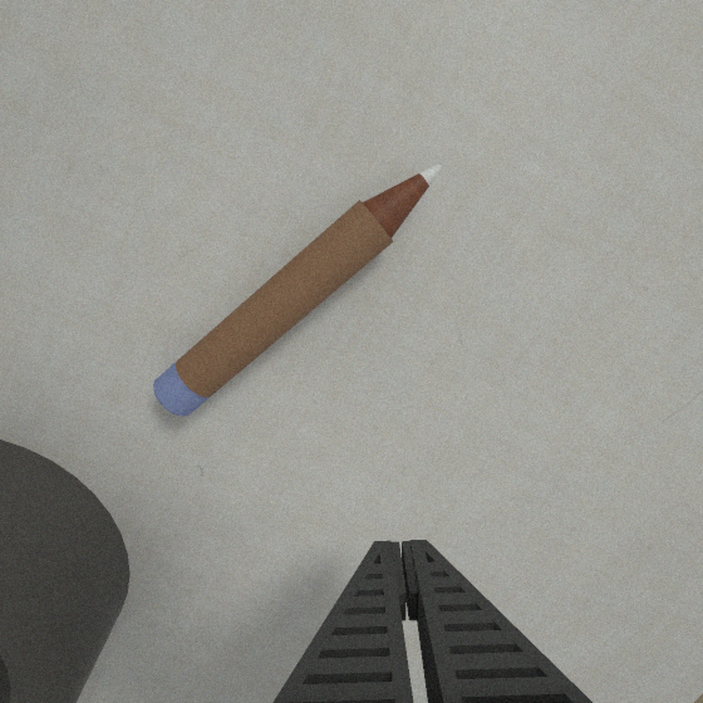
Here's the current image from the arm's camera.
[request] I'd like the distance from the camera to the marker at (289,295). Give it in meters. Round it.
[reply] About 0.15 m.
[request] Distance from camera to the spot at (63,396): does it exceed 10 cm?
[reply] Yes.
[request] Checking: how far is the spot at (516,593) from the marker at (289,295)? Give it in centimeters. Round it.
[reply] 16 cm
